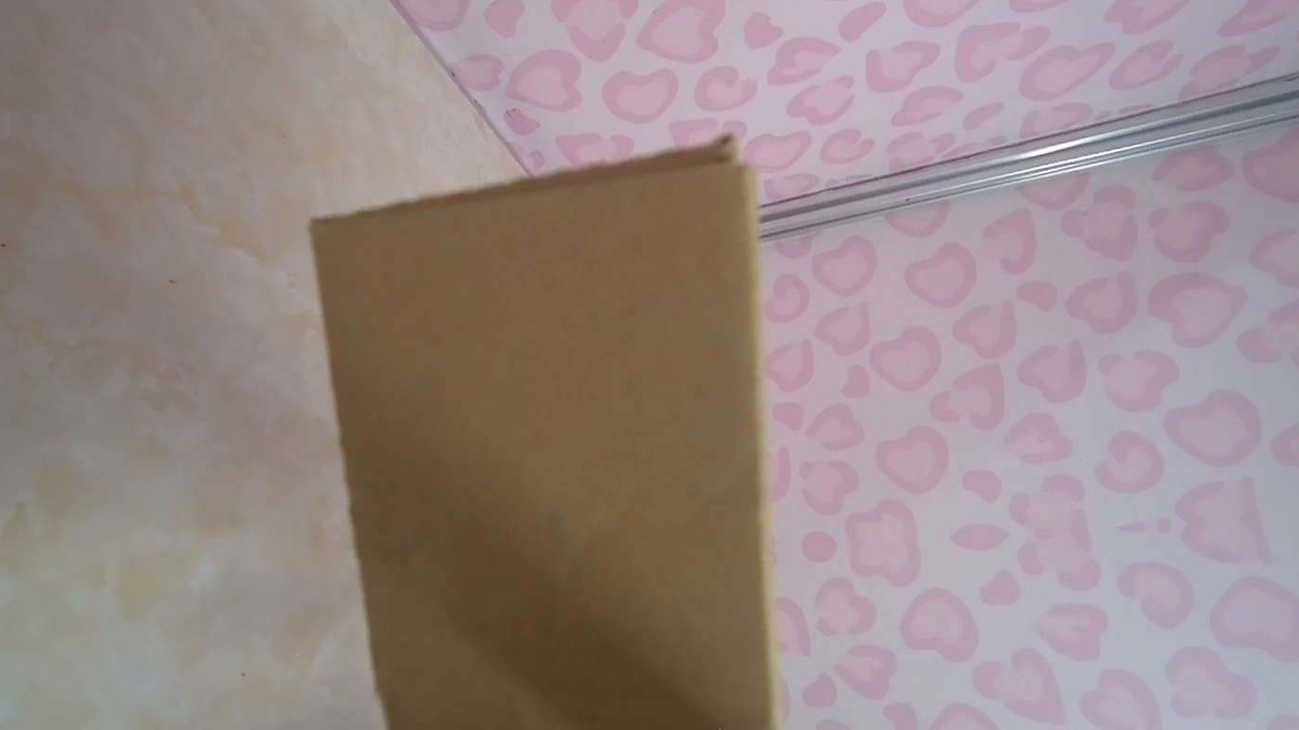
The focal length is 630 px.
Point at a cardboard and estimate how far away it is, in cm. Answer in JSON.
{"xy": [539, 314], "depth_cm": 6.8}
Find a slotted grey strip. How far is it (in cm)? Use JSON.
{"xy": [1247, 102], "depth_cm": 63.0}
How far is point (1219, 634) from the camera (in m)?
0.591
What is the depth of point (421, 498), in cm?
7.5
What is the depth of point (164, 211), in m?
0.281
